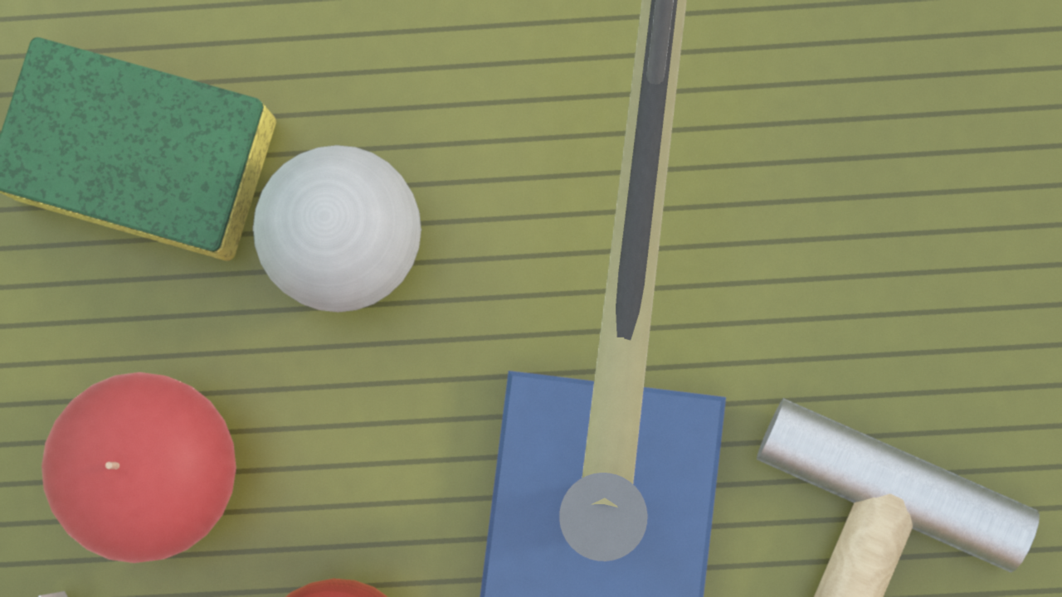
The distance from the camera to the sponge at 133,148 is seven hundred eighteen millimetres.
The Euclidean distance from the sponge at 133,148 to pixel 377,505 measures one hundred seventy-seven millimetres.
From where the picture was taken, the hammer at 891,502 is about seven hundred millimetres away.
The depth at the ball at 337,228 is six hundred seventy-nine millimetres.
